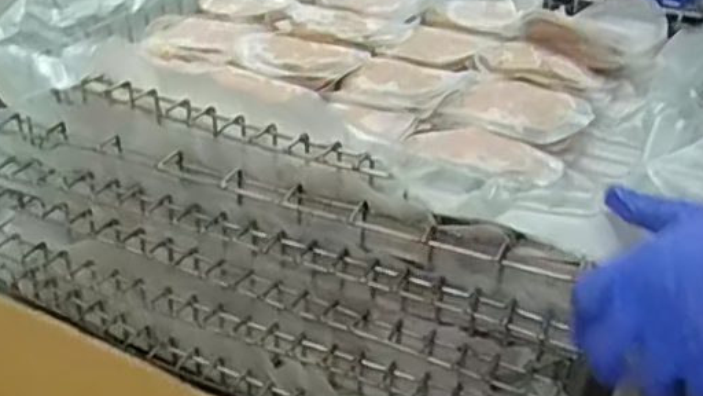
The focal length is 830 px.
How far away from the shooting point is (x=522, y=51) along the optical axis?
72.9 cm

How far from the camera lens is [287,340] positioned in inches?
25.94

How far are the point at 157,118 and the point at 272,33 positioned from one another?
0.18 meters

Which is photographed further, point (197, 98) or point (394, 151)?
point (197, 98)

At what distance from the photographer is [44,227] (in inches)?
28.36

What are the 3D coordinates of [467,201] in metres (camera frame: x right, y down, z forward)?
(0.068, 0.002, 0.485)

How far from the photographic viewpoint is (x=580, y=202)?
1.530 ft

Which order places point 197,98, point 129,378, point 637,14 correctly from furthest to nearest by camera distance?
point 637,14 → point 197,98 → point 129,378

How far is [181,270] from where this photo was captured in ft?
2.21

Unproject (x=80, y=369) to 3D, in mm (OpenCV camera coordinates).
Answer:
(-158, 100, 486)

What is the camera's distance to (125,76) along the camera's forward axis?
60.9 cm

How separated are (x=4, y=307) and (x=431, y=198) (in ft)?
0.87

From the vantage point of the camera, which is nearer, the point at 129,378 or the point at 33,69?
the point at 129,378

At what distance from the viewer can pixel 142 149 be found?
63.1cm

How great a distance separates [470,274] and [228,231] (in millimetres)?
189

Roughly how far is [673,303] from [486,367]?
243mm

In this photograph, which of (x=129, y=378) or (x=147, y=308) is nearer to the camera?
(x=129, y=378)

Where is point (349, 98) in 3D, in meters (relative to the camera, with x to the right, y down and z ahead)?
(-0.002, -0.079, 0.657)

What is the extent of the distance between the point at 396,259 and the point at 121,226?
0.24 meters

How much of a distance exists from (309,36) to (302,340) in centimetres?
27.1

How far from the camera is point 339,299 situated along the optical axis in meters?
0.63

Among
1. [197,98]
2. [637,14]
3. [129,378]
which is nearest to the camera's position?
[129,378]

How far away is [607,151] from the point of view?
637mm
